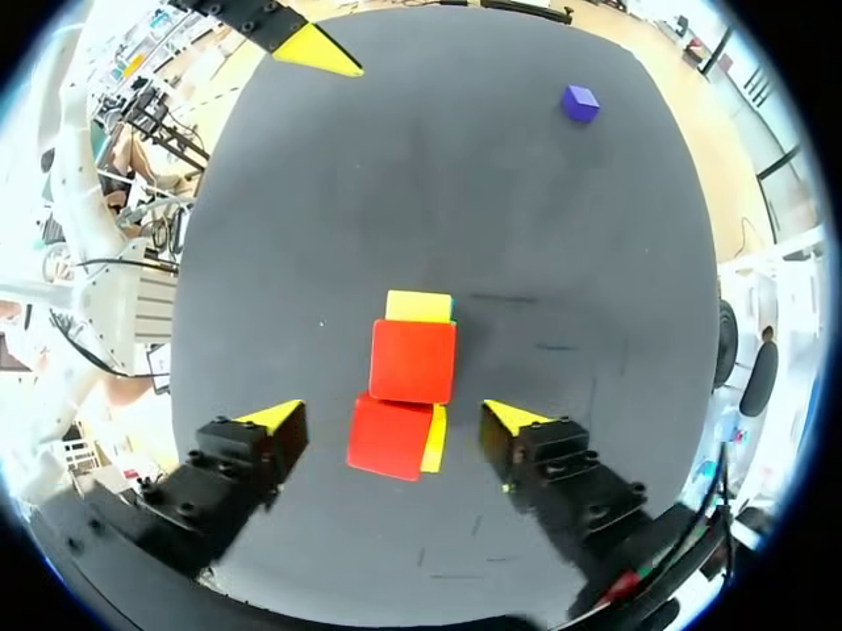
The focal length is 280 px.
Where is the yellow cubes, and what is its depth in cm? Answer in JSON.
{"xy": [419, 306], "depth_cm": 13.0}
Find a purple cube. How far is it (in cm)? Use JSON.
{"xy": [579, 101], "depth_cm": 18.0}
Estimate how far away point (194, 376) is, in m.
0.249
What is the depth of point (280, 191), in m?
0.249
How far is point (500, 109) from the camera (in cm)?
22.2
